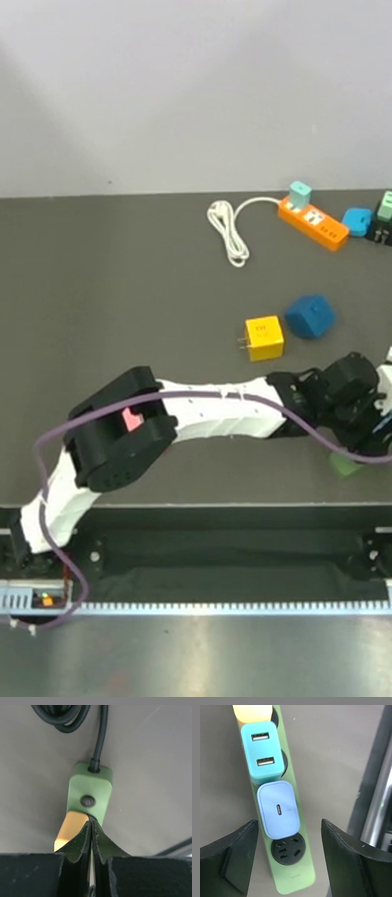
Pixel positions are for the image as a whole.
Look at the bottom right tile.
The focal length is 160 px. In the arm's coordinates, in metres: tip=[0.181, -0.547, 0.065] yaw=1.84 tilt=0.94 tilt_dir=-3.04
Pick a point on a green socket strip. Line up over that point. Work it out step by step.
Green socket strip: at (293, 878)
Spot straight below the gripper: (289, 823)
Offset right in the picture ~ 0.009 m
Offset up in the picture ~ -0.061 m
Picture right, in the arm's axes = (cos(yaw), sin(yaw)) = (cos(1.84), sin(1.84)) = (-0.266, 0.964)
Picture up, in the arm's axes = (-sin(yaw), cos(yaw)) = (-0.964, -0.266)
Move = offset right * picture right + offset up * picture up = 0.009 * (-0.266, 0.964) + (-0.061) * (-0.964, -0.266) = (0.056, 0.025) m
Target = tip + move = (0.181, -0.547) + (0.056, 0.025) = (0.237, -0.522) m
Distance to move = sqrt(0.056**2 + 0.025**2) = 0.061 m
Already lined up (within 0.02 m)? 0.061 >= 0.02, so no
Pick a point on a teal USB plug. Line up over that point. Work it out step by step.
Teal USB plug: at (262, 754)
Spot straight below the gripper: (289, 823)
Offset right in the picture ~ -0.027 m
Offset up in the picture ~ 0.053 m
Picture right, in the arm's axes = (cos(yaw), sin(yaw)) = (cos(1.84), sin(1.84)) = (-0.266, 0.964)
Picture up, in the arm's axes = (-sin(yaw), cos(yaw)) = (-0.964, -0.266)
Move = offset right * picture right + offset up * picture up = -0.027 * (-0.266, 0.964) + 0.053 * (-0.964, -0.266) = (-0.044, -0.040) m
Target = tip + move = (0.181, -0.547) + (-0.044, -0.040) = (0.137, -0.587) m
Distance to move = sqrt((-0.044)**2 + (-0.040)**2) = 0.059 m
Already lined up (within 0.02 m)? 0.059 >= 0.02, so no
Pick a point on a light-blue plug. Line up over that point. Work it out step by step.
Light-blue plug: at (277, 809)
Spot straight below the gripper: (289, 823)
Offset right in the picture ~ -0.015 m
Offset up in the picture ~ 0.013 m
Picture right, in the arm's axes = (cos(yaw), sin(yaw)) = (cos(1.84), sin(1.84)) = (-0.266, 0.964)
Picture up, in the arm's axes = (-sin(yaw), cos(yaw)) = (-0.964, -0.266)
Move = offset right * picture right + offset up * picture up = -0.015 * (-0.266, 0.964) + 0.013 * (-0.964, -0.266) = (-0.009, -0.018) m
Target = tip + move = (0.181, -0.547) + (-0.009, -0.018) = (0.172, -0.565) m
Distance to move = sqrt((-0.009)**2 + (-0.018)**2) = 0.02012 m
Already lined up (within 0.02 m)? 0.02012 >= 0.02, so no
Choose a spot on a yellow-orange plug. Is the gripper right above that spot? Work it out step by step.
Yellow-orange plug: at (253, 711)
Spot straight below the gripper: (289, 823)
Offset right in the picture ~ -0.033 m
Offset up in the picture ~ 0.084 m
Picture right, in the arm's axes = (cos(yaw), sin(yaw)) = (cos(1.84), sin(1.84)) = (-0.266, 0.964)
Picture up, in the arm's axes = (-sin(yaw), cos(yaw)) = (-0.964, -0.266)
Move = offset right * picture right + offset up * picture up = -0.033 * (-0.266, 0.964) + 0.084 * (-0.964, -0.266) = (-0.072, -0.054) m
Target = tip + move = (0.181, -0.547) + (-0.072, -0.054) = (0.109, -0.601) m
Distance to move = sqrt((-0.072)**2 + (-0.054)**2) = 0.090 m
Lined up (within 0.02 m)? 0.090 >= 0.02, so no
